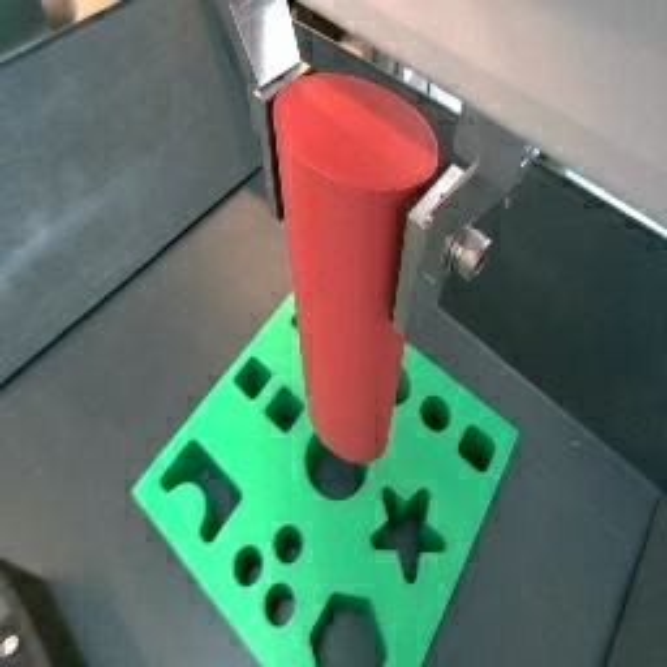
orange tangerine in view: No
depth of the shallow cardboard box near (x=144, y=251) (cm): No shallow cardboard box in view
closer one (the spot at (x=37, y=452), the peg near (x=345, y=290)): peg near (x=345, y=290)
